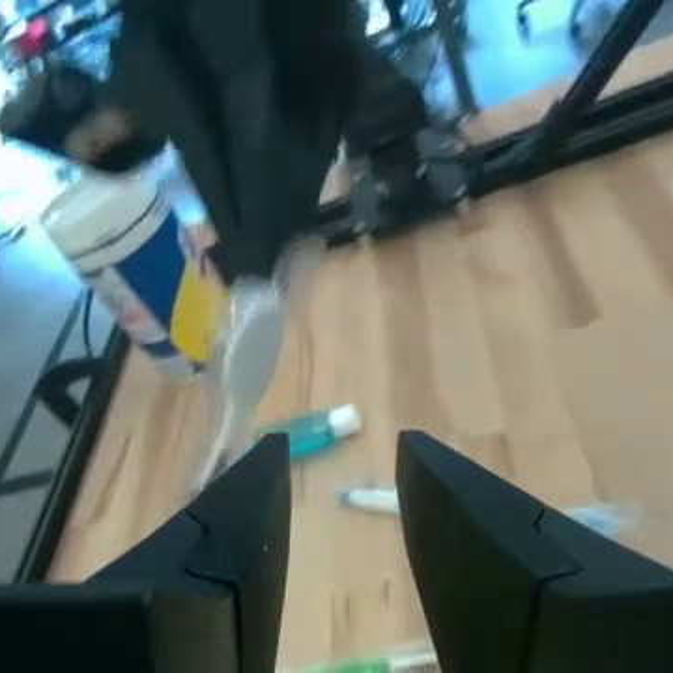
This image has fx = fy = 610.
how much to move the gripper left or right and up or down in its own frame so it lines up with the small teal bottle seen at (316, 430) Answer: Shift 0.7 centimetres to the right and 17.5 centimetres down.
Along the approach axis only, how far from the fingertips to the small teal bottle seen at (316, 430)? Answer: 33.2 centimetres ahead.
